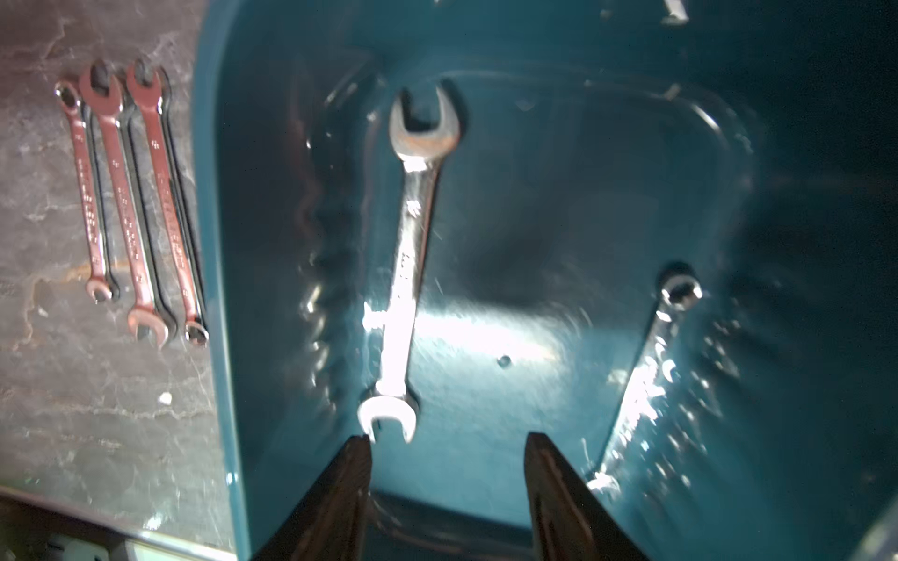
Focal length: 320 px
The displacement from the fingertips to the open-ended wrench at 409,252 in the end-effector frame is 2 cm to the left, 4 cm up and 6 cm forward.
Ignoring sideways offset, the slimmer wrench at 651,368 is ahead of the fingertips along the tool axis by 4 cm.
Relative to my fingers, the slimmer wrench at 651,368 is on my right.
